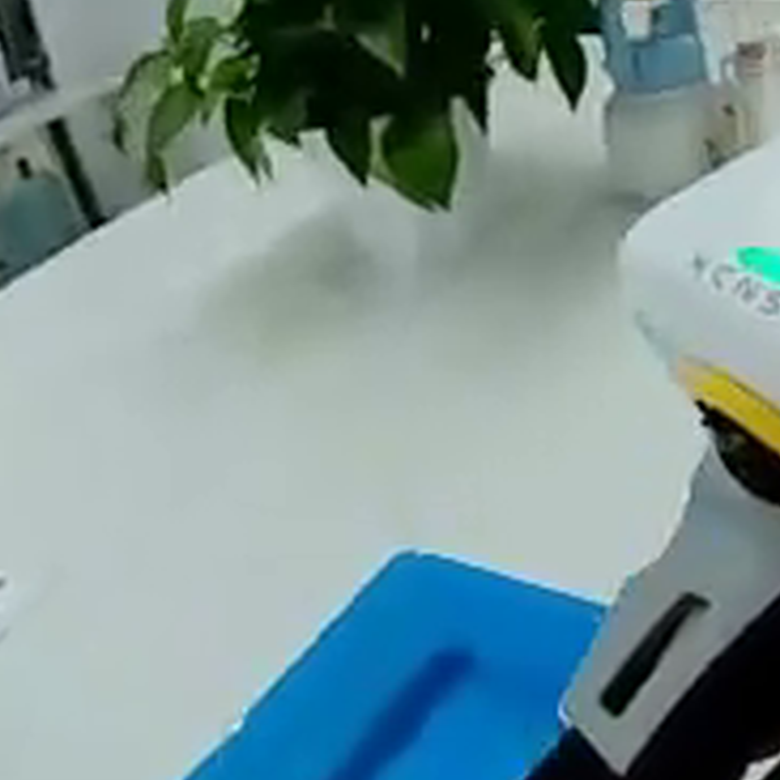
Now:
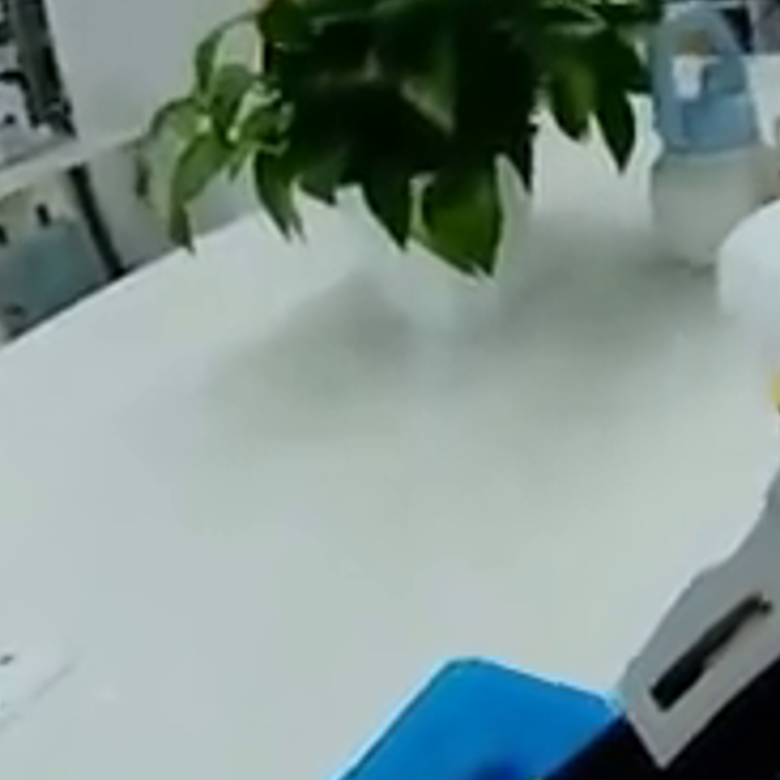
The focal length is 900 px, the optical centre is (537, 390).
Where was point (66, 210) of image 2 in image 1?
[45, 164]
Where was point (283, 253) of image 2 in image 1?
[254, 194]
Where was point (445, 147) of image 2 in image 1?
[400, 90]
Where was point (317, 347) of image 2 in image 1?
[287, 283]
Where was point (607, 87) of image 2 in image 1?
[555, 31]
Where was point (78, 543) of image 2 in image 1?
[63, 473]
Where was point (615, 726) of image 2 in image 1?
moved
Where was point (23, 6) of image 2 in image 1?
out of view
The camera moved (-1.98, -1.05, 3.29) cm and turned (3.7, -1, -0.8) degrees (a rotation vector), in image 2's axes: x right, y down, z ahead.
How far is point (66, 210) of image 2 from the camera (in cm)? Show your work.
Same point in image 1: (45, 164)
Lens distortion: too large to triangulate
Estimated depth ~ 337.7 cm
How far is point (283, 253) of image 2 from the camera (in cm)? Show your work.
Same point in image 1: (254, 194)
Lens distortion: too large to triangulate
Estimated depth ~ 96.9 cm
